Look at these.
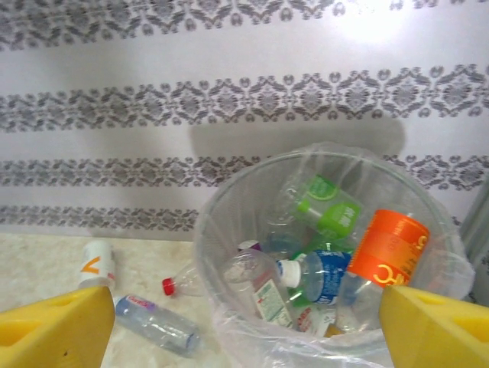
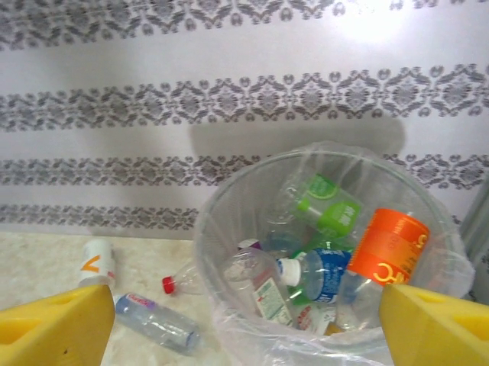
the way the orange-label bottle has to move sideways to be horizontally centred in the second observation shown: left.
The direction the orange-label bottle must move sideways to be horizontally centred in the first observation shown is left.
